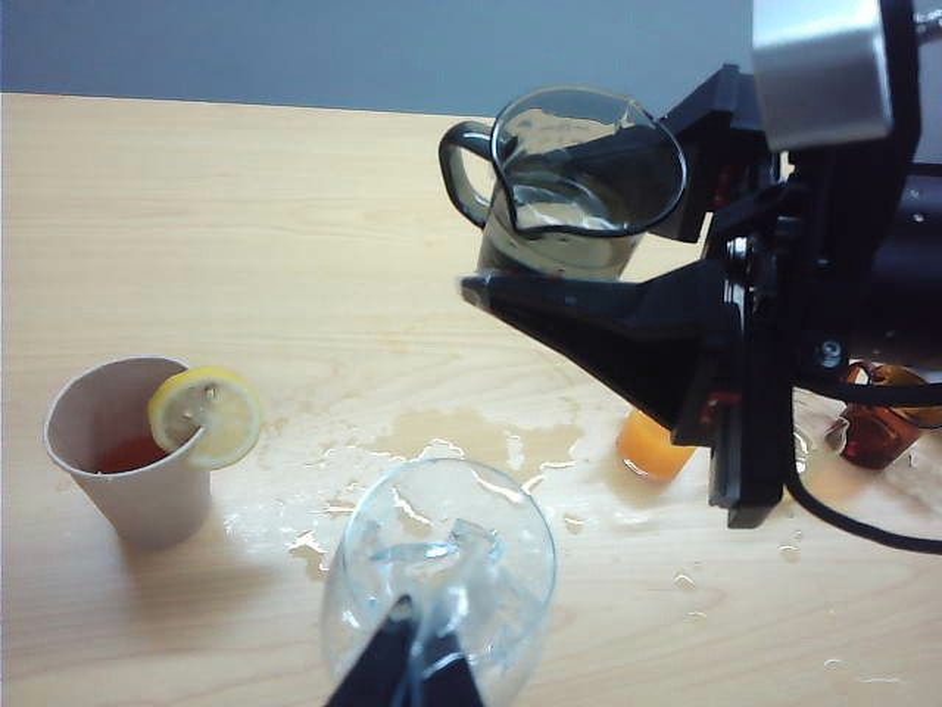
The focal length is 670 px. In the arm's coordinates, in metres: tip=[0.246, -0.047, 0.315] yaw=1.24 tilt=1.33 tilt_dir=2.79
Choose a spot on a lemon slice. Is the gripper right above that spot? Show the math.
Lemon slice: at (211, 398)
Spot straight below the gripper: below the image
Gap right in the image ≈ -0.112 m
Gap up in the image ≈ 0.185 m
Image right, in the arm's axes = (cos(yaw), sin(yaw)) = (cos(1.24), sin(1.24)) = (0.325, 0.946)
Image up, in the arm's axes = (-sin(yaw), cos(yaw)) = (-0.946, 0.325)
Move = gap right × image right + gap up × image up = -0.112 × (0.325, 0.946) + 0.185 × (-0.946, 0.325) = (-0.211, -0.046) m
New position = tip + move = (0.246, -0.047) + (-0.211, -0.046) = (0.035, -0.093) m
Distance to move = √((-0.211)² + (-0.046)²) = 0.216 m
Lined up (within 0.02 m)? 0.216 ≥ 0.02, so no
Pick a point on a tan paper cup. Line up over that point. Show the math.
Tan paper cup: at (155, 504)
Spot straight below the gripper: below the image
Gap right in the image ≈ -0.137 m
Gap up in the image ≈ 0.153 m
Image right, in the arm's axes = (cos(yaw), sin(yaw)) = (cos(1.24), sin(1.24)) = (0.325, 0.946)
Image up, in the arm's axes = (-sin(yaw), cos(yaw)) = (-0.946, 0.325)
Move = gap right × image right + gap up × image up = -0.137 × (0.325, 0.946) + 0.153 × (-0.946, 0.325) = (-0.189, -0.080) m
New position = tip + move = (0.246, -0.047) + (-0.189, -0.080) = (0.057, -0.127) m
Distance to move = √((-0.189)² + (-0.080)²) = 0.205 m
Already lined up (within 0.02 m)? 0.205 ≥ 0.02, so no
